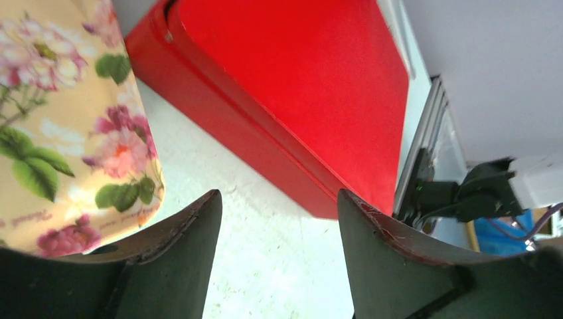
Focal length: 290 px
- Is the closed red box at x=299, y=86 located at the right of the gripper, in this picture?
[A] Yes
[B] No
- [A]
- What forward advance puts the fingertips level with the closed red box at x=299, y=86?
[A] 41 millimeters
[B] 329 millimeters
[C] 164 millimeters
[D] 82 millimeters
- [D]
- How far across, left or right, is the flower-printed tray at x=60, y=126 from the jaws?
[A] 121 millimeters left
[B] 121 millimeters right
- [A]
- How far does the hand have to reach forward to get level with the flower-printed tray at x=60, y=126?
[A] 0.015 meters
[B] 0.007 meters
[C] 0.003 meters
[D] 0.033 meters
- [D]
